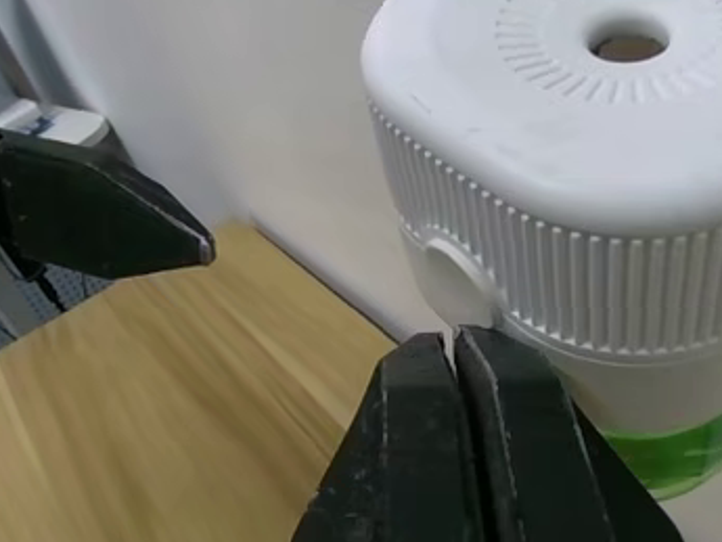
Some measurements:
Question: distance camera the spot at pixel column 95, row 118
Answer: about 0.852 m

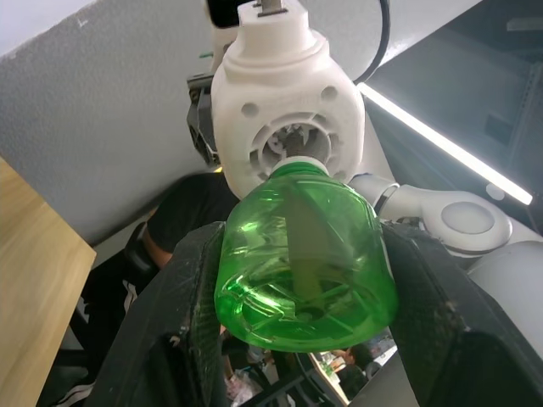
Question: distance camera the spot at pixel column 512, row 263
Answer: about 0.231 m

